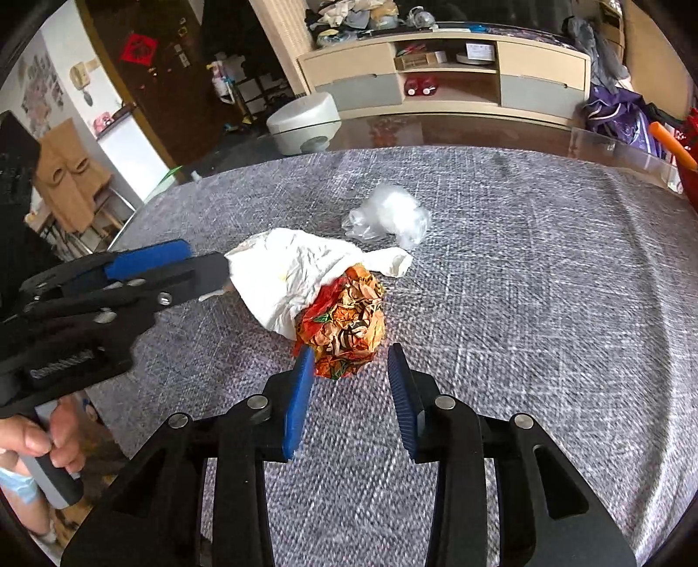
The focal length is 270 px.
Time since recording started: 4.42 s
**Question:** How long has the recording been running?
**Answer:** 4.42 s

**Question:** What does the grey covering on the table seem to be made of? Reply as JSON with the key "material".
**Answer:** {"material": "woven fabric"}

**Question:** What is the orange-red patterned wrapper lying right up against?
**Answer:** A crumpled white tissue

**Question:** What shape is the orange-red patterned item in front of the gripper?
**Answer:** It is roughly a rounded, uneven ball.

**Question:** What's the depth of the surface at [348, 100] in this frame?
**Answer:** 1197 millimeters

